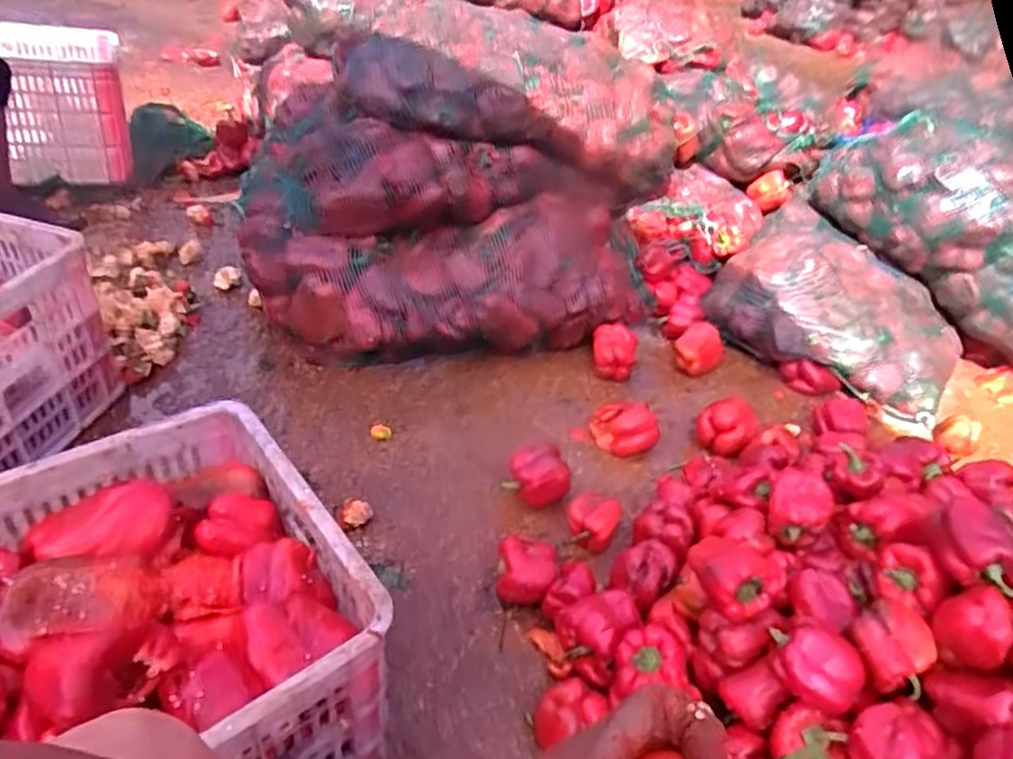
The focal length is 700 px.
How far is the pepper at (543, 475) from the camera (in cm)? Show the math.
Edges: (530, 445), (550, 505)
Real size ≈ 9.9 cm
Size in the image = √((550 - 530)² + (505 - 445)²) = 63 px
Distance = focal length · real size / size in the image = 700 · 9.9 / 63 = 110.0 cm
